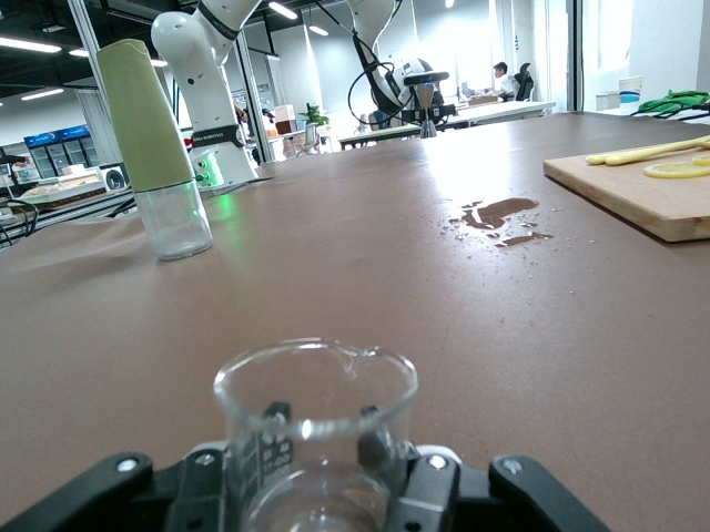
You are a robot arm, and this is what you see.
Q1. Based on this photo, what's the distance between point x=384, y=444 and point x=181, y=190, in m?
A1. 0.452 m

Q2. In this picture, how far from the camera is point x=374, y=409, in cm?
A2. 17.3 cm

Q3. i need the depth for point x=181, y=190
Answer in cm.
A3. 49.2 cm

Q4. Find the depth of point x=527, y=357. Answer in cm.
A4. 20.3 cm

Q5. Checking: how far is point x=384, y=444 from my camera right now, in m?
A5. 0.117 m

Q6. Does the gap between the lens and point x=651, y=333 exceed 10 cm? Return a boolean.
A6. True

